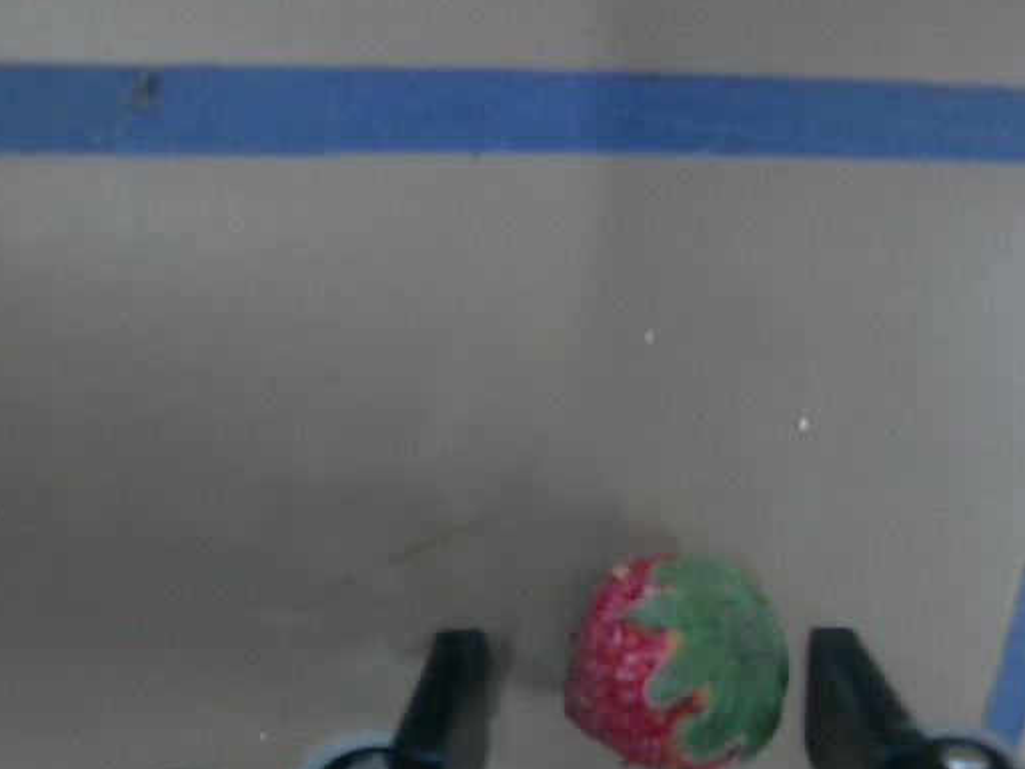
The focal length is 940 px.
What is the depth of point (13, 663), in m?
0.14
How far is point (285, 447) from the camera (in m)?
0.13
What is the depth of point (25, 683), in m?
0.14
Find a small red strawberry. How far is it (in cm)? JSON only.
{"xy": [677, 671], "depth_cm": 12.7}
